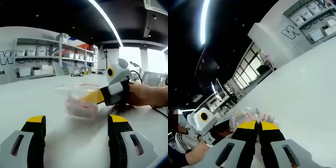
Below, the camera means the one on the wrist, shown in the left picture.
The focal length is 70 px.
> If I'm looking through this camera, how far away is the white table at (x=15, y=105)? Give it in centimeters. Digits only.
18.8
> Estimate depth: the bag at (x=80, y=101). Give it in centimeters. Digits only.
14.4
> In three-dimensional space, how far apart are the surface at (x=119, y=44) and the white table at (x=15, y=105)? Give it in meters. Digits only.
5.616
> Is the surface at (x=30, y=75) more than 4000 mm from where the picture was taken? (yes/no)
No
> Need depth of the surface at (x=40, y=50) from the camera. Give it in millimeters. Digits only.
1767
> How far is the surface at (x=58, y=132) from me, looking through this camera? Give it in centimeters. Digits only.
12.4
